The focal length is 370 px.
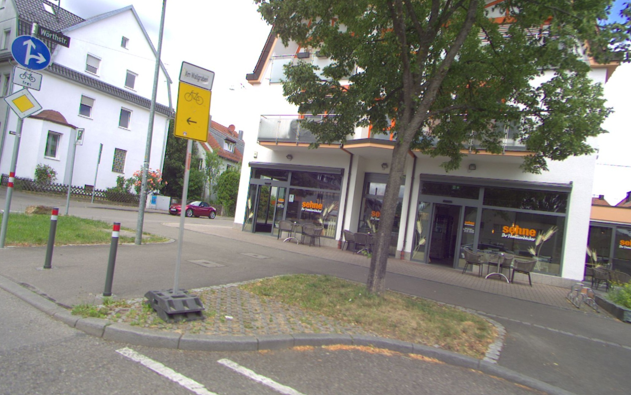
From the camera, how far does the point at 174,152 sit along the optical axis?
3824 centimetres

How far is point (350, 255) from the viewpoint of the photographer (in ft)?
41.0

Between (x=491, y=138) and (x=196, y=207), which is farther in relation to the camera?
(x=196, y=207)

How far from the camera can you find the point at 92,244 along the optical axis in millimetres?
8282

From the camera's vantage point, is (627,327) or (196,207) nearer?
(627,327)

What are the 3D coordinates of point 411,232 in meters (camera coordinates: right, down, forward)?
(3.51, 1.23, 13.27)

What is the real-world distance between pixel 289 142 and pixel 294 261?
6.29 m

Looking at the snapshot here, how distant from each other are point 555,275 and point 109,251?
1229 cm

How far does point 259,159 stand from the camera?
16.6 metres

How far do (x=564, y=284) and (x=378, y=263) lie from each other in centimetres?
833

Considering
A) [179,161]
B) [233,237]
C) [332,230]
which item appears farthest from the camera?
[179,161]

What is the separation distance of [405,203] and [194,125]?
33.9ft

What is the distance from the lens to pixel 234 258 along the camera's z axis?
345 inches

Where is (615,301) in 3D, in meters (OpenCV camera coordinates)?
(6.81, 2.28, 8.20)

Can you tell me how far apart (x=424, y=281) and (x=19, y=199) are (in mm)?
20833

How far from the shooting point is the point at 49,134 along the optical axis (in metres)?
24.0

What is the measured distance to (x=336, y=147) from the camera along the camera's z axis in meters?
13.7

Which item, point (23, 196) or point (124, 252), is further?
point (23, 196)

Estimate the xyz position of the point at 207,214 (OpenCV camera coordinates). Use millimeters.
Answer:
(-8132, 1263, 27564)

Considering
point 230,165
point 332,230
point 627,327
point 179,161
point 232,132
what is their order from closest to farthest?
point 627,327 < point 332,230 < point 179,161 < point 230,165 < point 232,132

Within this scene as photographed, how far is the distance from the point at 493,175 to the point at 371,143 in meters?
4.21

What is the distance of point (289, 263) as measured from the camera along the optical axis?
893 centimetres

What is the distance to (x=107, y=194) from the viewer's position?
25.0 metres
